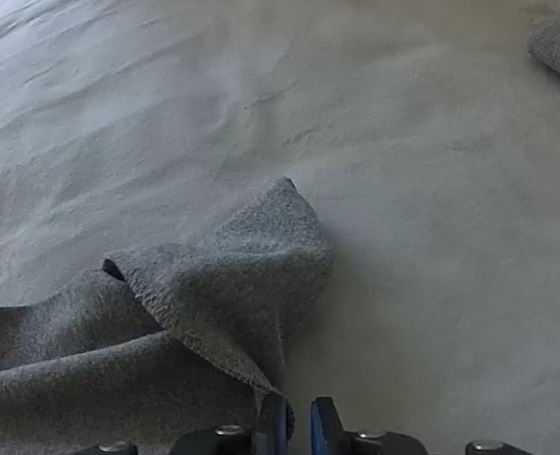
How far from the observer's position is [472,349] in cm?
18.4

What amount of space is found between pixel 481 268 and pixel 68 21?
42.4cm

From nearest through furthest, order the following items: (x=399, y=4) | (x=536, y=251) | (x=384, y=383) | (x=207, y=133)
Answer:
(x=384, y=383) → (x=536, y=251) → (x=207, y=133) → (x=399, y=4)

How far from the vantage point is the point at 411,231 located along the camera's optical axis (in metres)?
0.224

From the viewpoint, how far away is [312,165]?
261mm

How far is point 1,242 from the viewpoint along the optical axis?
0.876 ft

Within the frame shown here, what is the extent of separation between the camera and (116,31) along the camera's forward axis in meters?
0.400

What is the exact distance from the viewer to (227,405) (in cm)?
16.7

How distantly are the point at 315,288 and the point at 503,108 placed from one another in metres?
0.155

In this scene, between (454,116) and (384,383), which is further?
(454,116)

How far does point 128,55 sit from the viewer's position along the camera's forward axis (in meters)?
0.367

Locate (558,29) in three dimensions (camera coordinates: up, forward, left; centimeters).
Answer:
(12.2, 27.0, -16.3)

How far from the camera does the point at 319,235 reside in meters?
0.221

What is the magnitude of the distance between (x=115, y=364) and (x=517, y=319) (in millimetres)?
148

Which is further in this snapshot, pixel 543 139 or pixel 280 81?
pixel 280 81

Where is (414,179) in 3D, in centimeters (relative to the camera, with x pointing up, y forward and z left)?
(2.3, 24.3, -6.3)

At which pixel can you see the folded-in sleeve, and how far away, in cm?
(231, 291), 16.2 cm

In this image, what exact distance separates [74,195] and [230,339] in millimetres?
163
